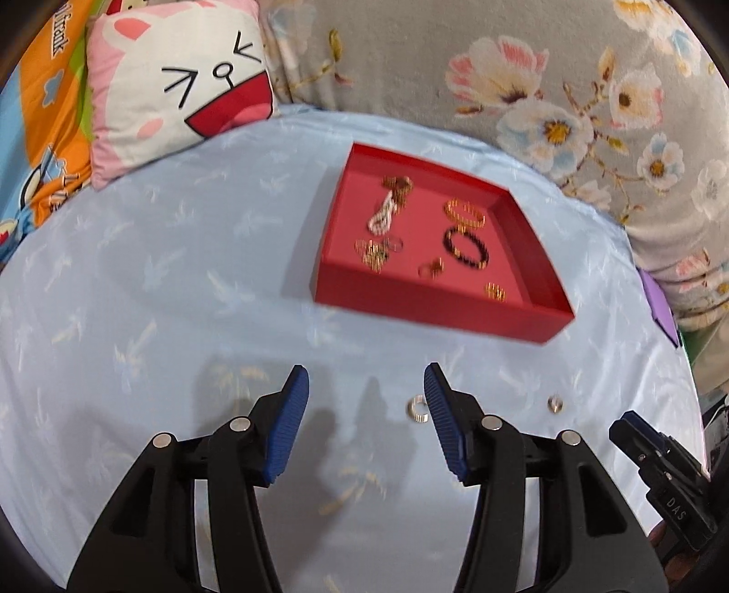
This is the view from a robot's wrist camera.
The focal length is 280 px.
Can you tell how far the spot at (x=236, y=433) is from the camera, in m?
0.070 m
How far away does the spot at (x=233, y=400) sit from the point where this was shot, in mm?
160 mm
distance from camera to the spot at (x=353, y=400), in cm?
18.1 cm
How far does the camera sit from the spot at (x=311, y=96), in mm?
477 mm
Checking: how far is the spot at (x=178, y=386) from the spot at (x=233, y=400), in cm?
4.2 cm
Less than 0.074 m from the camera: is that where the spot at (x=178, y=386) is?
No
